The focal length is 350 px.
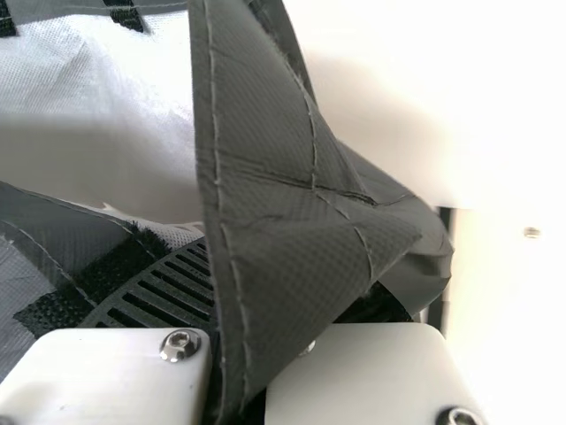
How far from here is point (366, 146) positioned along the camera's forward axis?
36.8 cm

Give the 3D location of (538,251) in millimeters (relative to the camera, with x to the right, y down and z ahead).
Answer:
(270, 41, 365)

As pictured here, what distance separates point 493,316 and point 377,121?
0.227 metres

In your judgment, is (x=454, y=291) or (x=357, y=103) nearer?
(x=357, y=103)

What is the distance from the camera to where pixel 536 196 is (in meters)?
0.352

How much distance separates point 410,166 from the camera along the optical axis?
14.68 inches

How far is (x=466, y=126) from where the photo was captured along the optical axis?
1.003 ft

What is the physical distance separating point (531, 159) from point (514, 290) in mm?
134

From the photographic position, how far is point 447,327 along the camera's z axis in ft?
1.159

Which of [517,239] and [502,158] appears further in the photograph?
[517,239]

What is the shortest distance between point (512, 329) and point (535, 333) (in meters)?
0.019

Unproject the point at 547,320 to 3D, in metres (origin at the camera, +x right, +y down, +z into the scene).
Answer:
(0.255, 0.105, 0.331)

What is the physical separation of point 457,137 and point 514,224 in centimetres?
14.4

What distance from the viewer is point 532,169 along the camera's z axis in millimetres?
324

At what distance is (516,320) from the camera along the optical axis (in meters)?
0.339

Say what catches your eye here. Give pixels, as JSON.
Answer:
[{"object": "gray bag", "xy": [274, 204]}]

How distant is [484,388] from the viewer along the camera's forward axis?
12.57 inches
